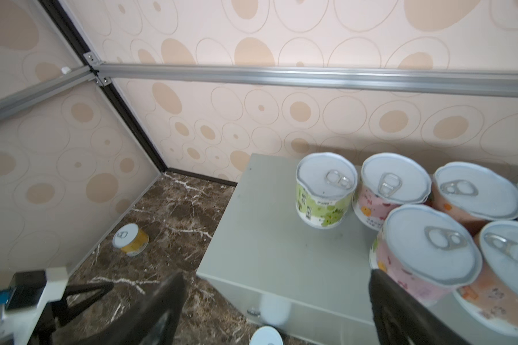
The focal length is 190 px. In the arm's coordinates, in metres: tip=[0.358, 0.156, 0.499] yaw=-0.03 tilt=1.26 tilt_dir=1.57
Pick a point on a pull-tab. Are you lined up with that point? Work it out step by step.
Pull-tab: pixel (390, 183)
Spot straight below the gripper: (283, 317)
Error right in the picture ≈ 0.129 m
Error up in the picture ≈ 0.117 m
Picture right, in the arm's axes = (cos(yaw), sin(yaw)) = (cos(-0.03), sin(-0.03)) = (1.000, -0.030)
Picture up, in the arm's axes = (-sin(yaw), cos(yaw)) = (0.030, 1.000)
Move = error right × picture right + error up × picture up = 0.129 × (1.000, -0.030) + 0.117 × (0.030, 1.000) = (0.133, 0.113) m
New position = tip + move = (0.358, 0.156) + (0.133, 0.113) = (0.491, 0.269) m
Length of the move = √(0.133² + 0.113²) = 0.175 m
Lined up (within 0.02 m)? 0.175 ≥ 0.02, so no
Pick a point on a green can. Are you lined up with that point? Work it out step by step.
Green can: pixel (327, 176)
Spot straight below the gripper: (283, 317)
Error right in the picture ≈ 0.059 m
Error up in the picture ≈ 0.133 m
Picture right, in the arm's axes = (cos(yaw), sin(yaw)) = (cos(-0.03), sin(-0.03)) = (1.000, -0.030)
Picture up, in the arm's axes = (-sin(yaw), cos(yaw)) = (0.030, 1.000)
Move = error right × picture right + error up × picture up = 0.059 × (1.000, -0.030) + 0.133 × (0.030, 1.000) = (0.063, 0.131) m
New position = tip + move = (0.358, 0.156) + (0.063, 0.131) = (0.421, 0.287) m
Length of the move = √(0.063² + 0.131²) = 0.145 m
Lined up (within 0.02 m)? 0.145 ≥ 0.02, so no
